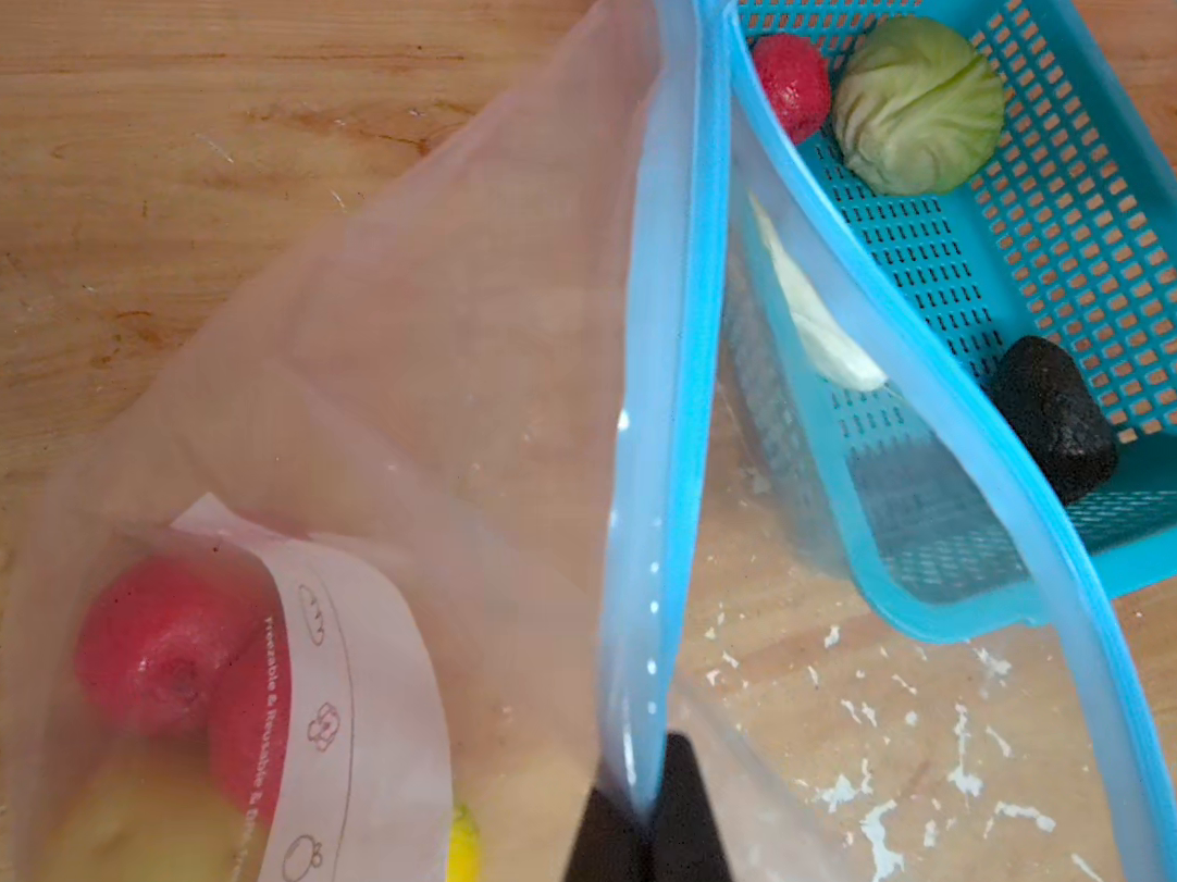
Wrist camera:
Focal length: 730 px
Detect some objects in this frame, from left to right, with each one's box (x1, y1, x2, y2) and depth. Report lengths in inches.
red fruit: [752, 35, 832, 144], 16.5 in
green cabbage: [832, 16, 1007, 196], 16.0 in

